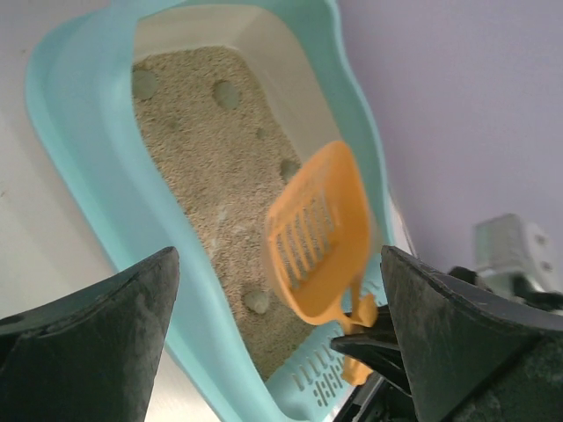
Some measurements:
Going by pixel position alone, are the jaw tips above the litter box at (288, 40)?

no

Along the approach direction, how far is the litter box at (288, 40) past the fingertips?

35.9 cm

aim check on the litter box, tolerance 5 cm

no

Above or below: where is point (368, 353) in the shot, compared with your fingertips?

below

